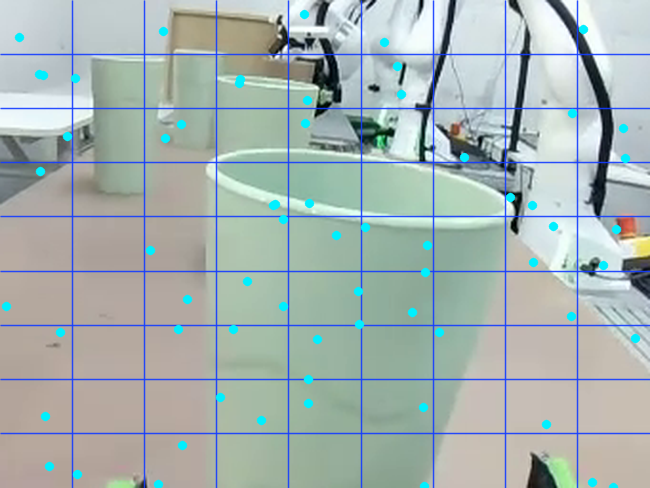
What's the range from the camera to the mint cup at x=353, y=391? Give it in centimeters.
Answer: 17.6 centimetres
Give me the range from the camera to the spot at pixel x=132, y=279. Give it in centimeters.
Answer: 54.3 centimetres
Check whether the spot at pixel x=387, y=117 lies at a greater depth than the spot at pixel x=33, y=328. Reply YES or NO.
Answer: YES
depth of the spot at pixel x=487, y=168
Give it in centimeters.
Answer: 237.0 centimetres
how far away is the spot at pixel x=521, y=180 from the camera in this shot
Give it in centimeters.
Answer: 231.4 centimetres
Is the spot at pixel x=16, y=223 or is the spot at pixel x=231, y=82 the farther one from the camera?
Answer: the spot at pixel x=16, y=223
